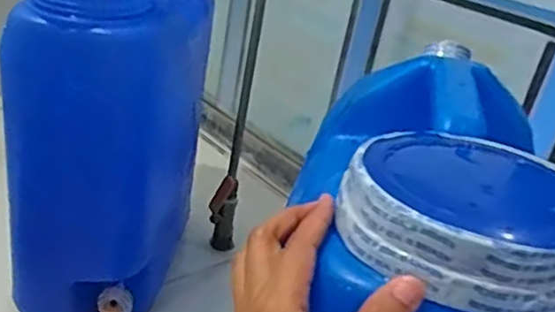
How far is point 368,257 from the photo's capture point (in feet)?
1.057

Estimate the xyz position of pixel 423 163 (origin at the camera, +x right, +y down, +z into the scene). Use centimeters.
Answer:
(7.2, 0.4, 35.3)

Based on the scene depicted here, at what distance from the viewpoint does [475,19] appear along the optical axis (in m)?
0.797

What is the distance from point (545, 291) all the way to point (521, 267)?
0.061 feet

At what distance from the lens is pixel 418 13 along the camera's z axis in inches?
33.34

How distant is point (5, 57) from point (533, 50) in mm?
552

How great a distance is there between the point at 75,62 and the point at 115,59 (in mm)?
38

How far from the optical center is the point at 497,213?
1.049ft

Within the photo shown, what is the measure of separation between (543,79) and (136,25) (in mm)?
441

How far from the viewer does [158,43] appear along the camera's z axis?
597 mm

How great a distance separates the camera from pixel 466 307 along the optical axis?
12.07 inches

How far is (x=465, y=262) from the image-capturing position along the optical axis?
0.299m

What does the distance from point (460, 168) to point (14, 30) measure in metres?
0.401

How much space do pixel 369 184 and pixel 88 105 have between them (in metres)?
0.369

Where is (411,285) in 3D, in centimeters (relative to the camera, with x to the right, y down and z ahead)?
(5.8, 5.9, 30.4)

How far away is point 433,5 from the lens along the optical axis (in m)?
0.834

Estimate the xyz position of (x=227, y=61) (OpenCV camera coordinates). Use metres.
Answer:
(-0.094, -0.168, 1.144)

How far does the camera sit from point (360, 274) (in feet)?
1.069
